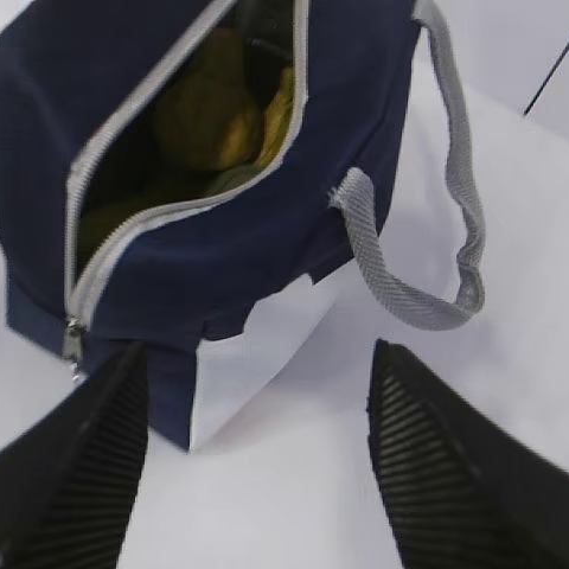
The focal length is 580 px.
[request] Which way is the lumpy yellow-orange pear at pixel (206, 113), left or right of the gripper jaws?
[reply] left
[request] Could you estimate how far the lumpy yellow-orange pear at pixel (206, 113) is from the camera? Report lengths in meters. Leave out the unit.
[reply] 0.375
[request] remaining fingertip advance to the bag at pixel (238, 255)? Report lengths in meters. Leave out the unit.
[reply] 0.080
